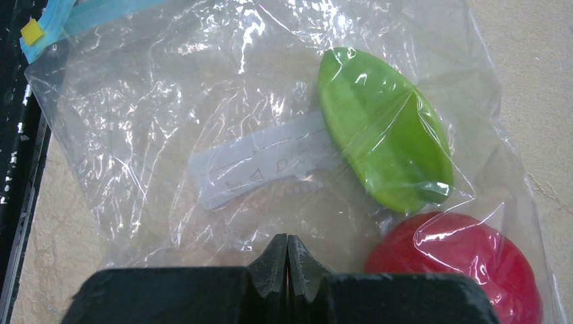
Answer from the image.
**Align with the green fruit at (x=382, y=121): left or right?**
Right, as far as I can tell.

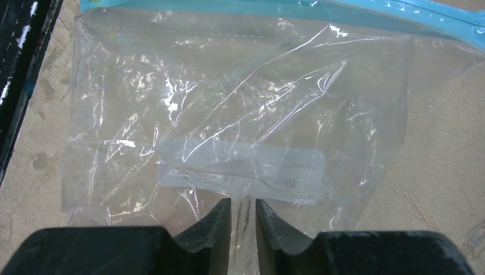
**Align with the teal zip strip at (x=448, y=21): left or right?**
Right, as far as I can tell.

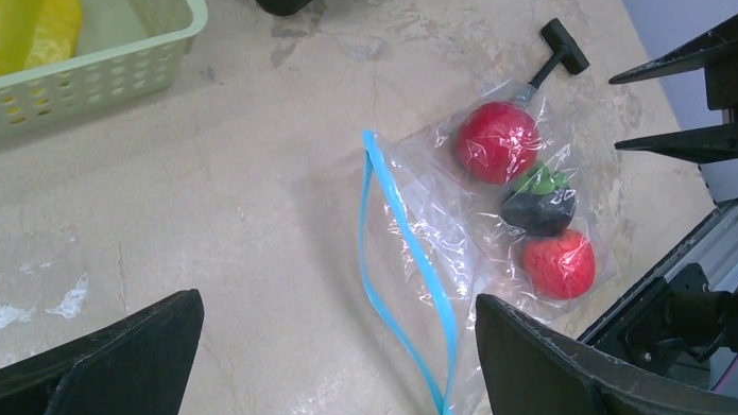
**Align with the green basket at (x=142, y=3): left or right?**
Left, as far as I can tell.

